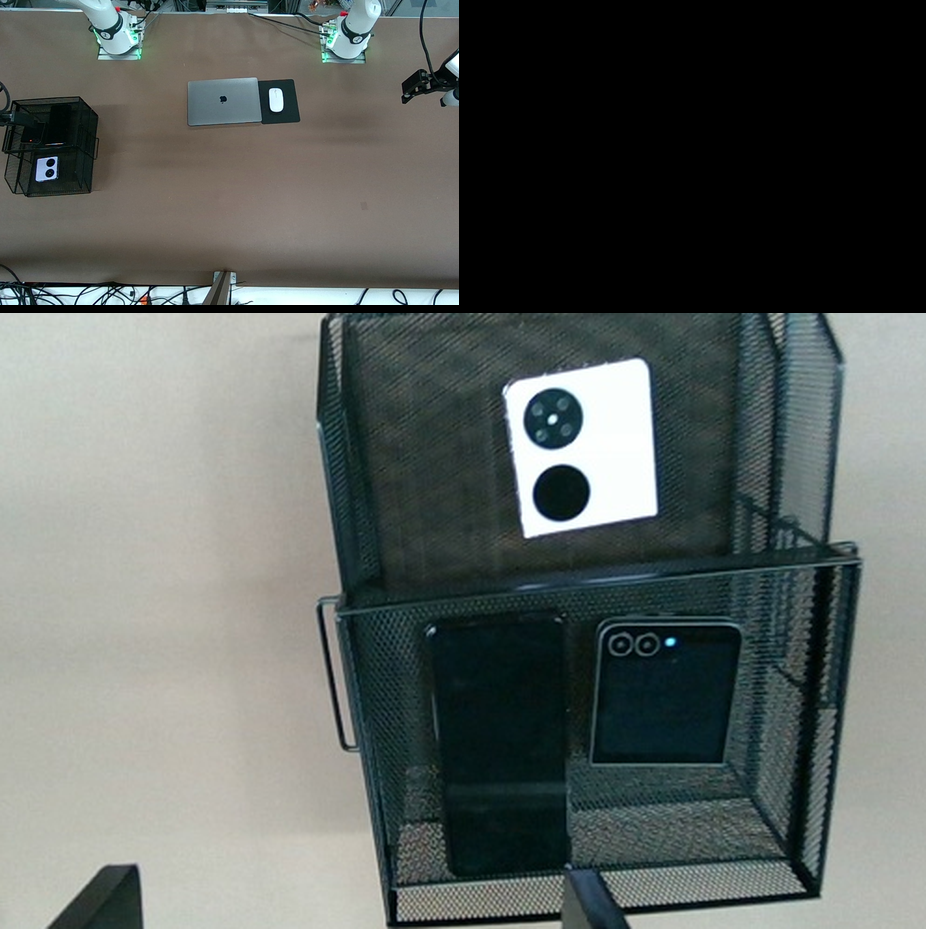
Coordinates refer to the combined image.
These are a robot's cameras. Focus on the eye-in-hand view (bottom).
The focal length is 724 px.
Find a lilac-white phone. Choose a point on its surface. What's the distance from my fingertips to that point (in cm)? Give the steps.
Where the fingertips would meet: pixel (360, 889), depth ~ 16.4 cm
Lilac-white phone: pixel (580, 449), depth ~ 38.3 cm
Forward = object depth - fingertip depth = 38.3 - 16.4 = 21.9 cm
Right of the fingertips ~ 10.3 cm
Down from the fingertips ~ -15.4 cm
Distance = sqrt(forward**2 + right**2 + down**2) = sqrt(21.9**2 + 10.3**2 + (-15.4)**2) = 28.7 cm
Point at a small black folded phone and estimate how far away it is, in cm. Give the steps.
Location: (662, 691)
Edges: (598, 690), (734, 694)
Size in pixels = sqrt((734 - 598)**2 + (694 - 690)**2) = 136 px
Real size ~ 7.0 cm
Depth = focal length * real size / size in pixels = 724 * 7.0 / 136 = 37.3 cm
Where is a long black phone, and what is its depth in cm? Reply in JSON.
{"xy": [496, 741], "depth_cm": 39.3}
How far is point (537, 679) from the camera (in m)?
0.375
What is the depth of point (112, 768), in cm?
56.1
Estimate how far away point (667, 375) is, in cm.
44.5
